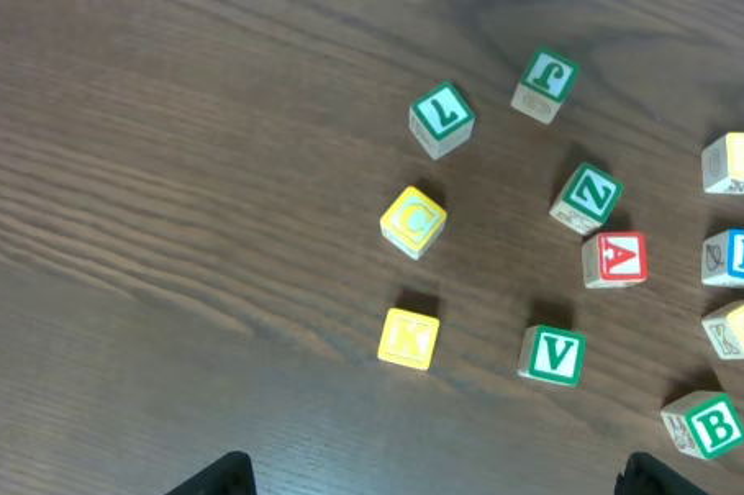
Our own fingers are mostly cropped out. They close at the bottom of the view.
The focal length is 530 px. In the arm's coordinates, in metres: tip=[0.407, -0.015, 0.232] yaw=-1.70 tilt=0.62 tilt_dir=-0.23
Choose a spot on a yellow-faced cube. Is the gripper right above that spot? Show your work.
Yellow-faced cube: at (413, 220)
Spot straight below the gripper: (403, 410)
Gap right in the image ≈ 0.004 m
Gap up in the image ≈ 0.112 m
Image right, in the arm's axes = (cos(yaw), sin(yaw)) = (cos(-1.70), sin(-1.70)) = (-0.129, -0.992)
Image up, in the arm's axes = (-sin(yaw), cos(yaw)) = (0.992, -0.129)
Move = gap right × image right + gap up × image up = 0.004 × (-0.129, -0.992) + 0.112 × (0.992, -0.129) = (0.111, -0.018) m
Goal = tip + move = (0.407, -0.015) + (0.111, -0.018) = (0.518, -0.033) m
Distance to move = √(0.111² + (-0.018)²) = 0.112 m
Lined up (within 0.02 m)? 0.112 ≥ 0.02, so no
